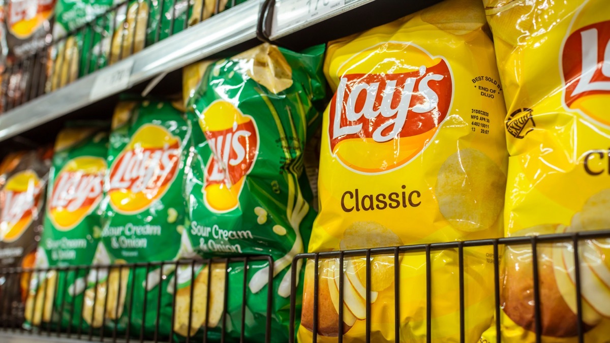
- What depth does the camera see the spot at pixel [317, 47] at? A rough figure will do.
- 817 mm.
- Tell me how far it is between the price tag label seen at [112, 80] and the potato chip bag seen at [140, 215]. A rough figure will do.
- 157 mm.
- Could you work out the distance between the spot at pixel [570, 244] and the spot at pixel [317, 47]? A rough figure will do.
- 330 mm.
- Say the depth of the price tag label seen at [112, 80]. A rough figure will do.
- 938 mm.
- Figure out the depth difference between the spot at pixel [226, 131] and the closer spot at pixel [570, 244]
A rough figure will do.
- 210 mm.
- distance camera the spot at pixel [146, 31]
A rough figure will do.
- 963 mm.
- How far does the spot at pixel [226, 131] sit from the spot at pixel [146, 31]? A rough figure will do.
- 220 mm.
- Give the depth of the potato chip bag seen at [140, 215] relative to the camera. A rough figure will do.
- 925 mm.
